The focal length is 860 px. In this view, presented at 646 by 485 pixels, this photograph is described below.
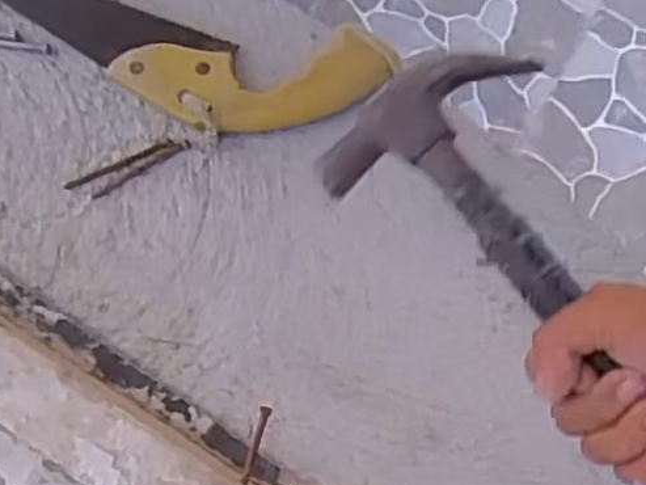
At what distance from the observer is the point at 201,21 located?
2.007 feet

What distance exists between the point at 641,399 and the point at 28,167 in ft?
1.365

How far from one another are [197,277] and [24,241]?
117 mm

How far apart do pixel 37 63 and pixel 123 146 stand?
0.086 metres

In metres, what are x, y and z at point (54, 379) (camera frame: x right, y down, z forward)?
(-0.153, 0.079, 0.491)

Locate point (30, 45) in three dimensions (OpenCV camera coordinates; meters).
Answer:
(-0.203, -0.136, 0.612)

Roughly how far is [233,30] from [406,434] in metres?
0.300

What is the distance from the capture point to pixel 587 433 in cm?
40.0

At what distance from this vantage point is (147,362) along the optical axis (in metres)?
0.542

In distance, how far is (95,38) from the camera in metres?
0.605

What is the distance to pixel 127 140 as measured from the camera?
59.2 cm

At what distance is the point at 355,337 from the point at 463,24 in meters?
0.973

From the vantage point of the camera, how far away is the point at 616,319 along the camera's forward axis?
0.392 metres

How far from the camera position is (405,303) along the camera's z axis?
552 millimetres

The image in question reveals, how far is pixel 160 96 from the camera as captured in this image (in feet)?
1.913

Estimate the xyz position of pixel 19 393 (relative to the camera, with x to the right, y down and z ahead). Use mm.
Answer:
(-173, 87, 489)

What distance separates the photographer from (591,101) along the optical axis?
4.484 feet

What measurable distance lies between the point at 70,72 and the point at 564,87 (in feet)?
3.125
